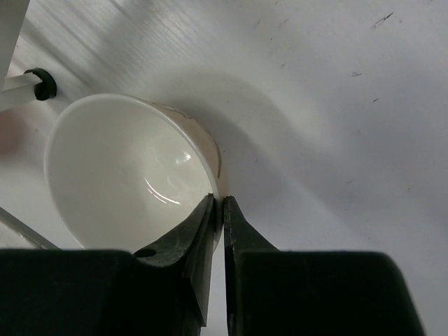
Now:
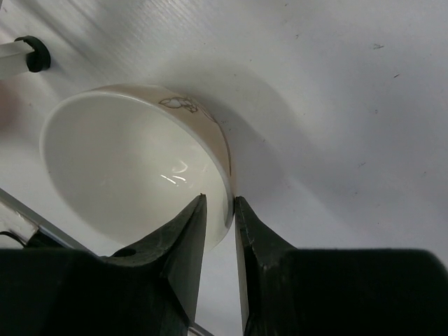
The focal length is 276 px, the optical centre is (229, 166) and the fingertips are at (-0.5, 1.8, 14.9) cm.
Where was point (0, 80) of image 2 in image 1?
[10, 109]
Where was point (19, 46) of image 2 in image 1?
[29, 78]
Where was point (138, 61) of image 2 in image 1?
[138, 90]
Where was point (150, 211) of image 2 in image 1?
[142, 228]
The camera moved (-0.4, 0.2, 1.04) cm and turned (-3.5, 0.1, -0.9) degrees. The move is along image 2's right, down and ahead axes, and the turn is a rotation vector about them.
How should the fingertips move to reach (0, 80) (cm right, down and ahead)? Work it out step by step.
In image 1: (10, 109)
Lens distortion: small
With the camera's turn undone = (10, 109) rotated by (3.5, -0.1, 0.9) degrees = (7, 88)
Parallax in y = 88 - 80 = 8 px, too small to triangulate
Depth by eye ≈ 21.4 cm
Right of the camera ≈ -18.0 cm
Down from the camera ≈ -6.7 cm
From the fingertips = (right, down, depth) - fingertips = (-18.0, -6.7, 21.4) - (-0.5, 1.8, 14.9) = (-17.5, -8.5, 6.5) cm
Between the fingers? no
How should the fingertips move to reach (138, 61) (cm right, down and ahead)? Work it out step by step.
In image 1: (138, 90)
Lens distortion: small
With the camera's turn undone = (138, 90) rotated by (3.5, -0.1, 0.9) degrees = (137, 70)
Parallax in y = 70 - 61 = 9 px, too small to triangulate
Depth by eye ≈ 18.0 cm
Right of the camera = (x - centre x) × depth / focal length = (138 - 229) × 18.0 / 276 = -5.9 cm
Down from the camera = (y - centre y) × depth / focal length = (61 - 166) × 18.0 / 276 = -6.8 cm
From the fingertips = (right, down, depth) - fingertips = (-5.9, -6.8, 18.0) - (-0.5, 1.8, 14.9) = (-5.4, -8.6, 3.1) cm
Between the fingers? no
